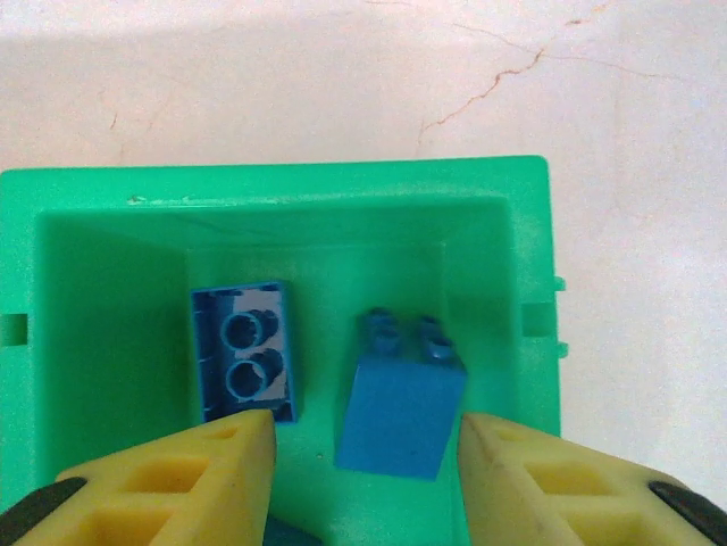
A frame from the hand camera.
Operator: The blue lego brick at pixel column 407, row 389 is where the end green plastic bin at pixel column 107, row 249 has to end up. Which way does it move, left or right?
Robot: right
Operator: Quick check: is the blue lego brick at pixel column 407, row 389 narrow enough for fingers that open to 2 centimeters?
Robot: No
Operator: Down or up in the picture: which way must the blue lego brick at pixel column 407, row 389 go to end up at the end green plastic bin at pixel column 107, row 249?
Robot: up
